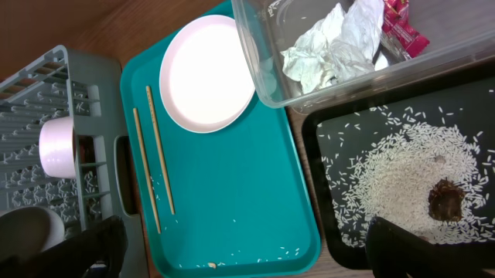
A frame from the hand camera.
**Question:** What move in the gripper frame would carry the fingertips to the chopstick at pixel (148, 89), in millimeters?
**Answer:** The fingertips will meet the chopstick at pixel (148, 89) after a gripper-frame move of 183 millimeters to the left, 40 millimeters down and 392 millimeters forward.

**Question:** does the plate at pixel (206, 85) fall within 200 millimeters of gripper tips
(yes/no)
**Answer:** no

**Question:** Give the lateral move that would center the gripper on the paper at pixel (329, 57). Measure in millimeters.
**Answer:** The horizontal offset in the image from the tool tip to the paper at pixel (329, 57) is 97 millimeters to the right.

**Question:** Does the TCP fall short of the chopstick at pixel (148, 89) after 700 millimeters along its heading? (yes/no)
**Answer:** no

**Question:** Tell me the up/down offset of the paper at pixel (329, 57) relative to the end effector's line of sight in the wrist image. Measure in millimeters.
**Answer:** According to the wrist camera, the paper at pixel (329, 57) sits relative to the claw's center line at 35 millimeters up.

